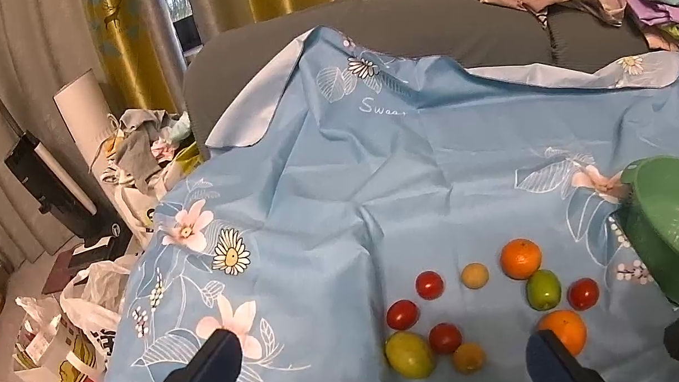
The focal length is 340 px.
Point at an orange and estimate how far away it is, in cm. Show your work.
Pixel: (521, 256)
Endpoints: (520, 238), (520, 279)
Span in pixels = 279 - 238 = 41 px
Real span ≈ 4.0 cm
Depth = focal length × real span / span in pixels = 340 × 4.0 / 41 = 33.2 cm
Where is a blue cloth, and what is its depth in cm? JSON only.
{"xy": [385, 168], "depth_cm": 43.9}
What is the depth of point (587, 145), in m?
0.46
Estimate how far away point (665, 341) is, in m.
0.10
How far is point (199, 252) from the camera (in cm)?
39.9
